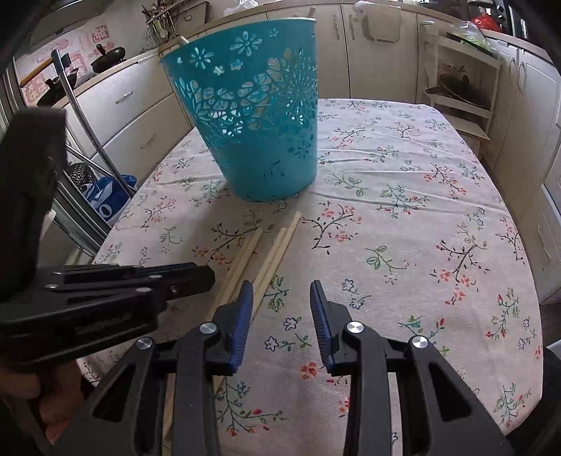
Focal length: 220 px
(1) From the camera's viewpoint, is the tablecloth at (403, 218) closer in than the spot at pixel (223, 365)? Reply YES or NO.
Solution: NO.
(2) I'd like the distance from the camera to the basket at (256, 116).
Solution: 13.4 centimetres.
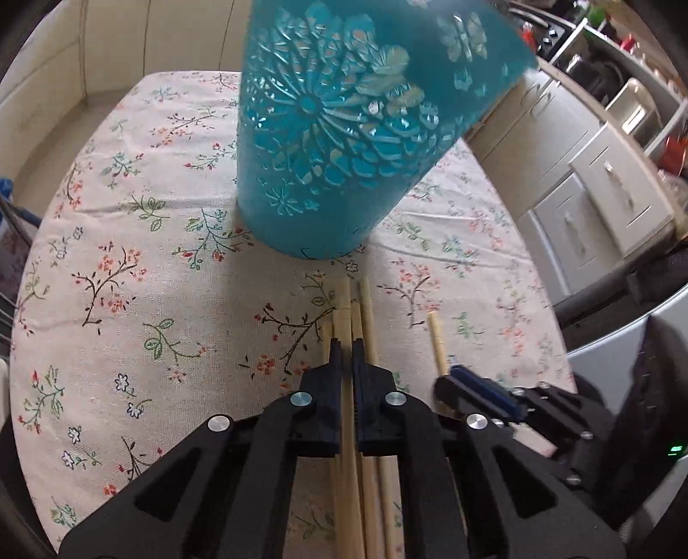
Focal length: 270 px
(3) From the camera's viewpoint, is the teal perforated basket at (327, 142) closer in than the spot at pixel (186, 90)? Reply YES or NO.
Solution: YES.
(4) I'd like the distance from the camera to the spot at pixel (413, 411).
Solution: 7.2 centimetres.
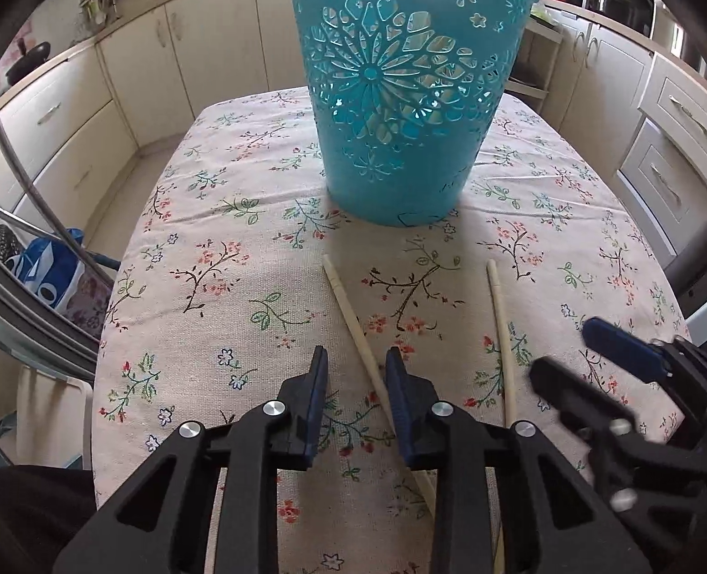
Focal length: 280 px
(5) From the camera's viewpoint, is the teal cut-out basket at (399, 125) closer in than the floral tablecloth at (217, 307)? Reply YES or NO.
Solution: YES.
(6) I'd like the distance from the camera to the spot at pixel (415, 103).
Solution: 9.9 centimetres.
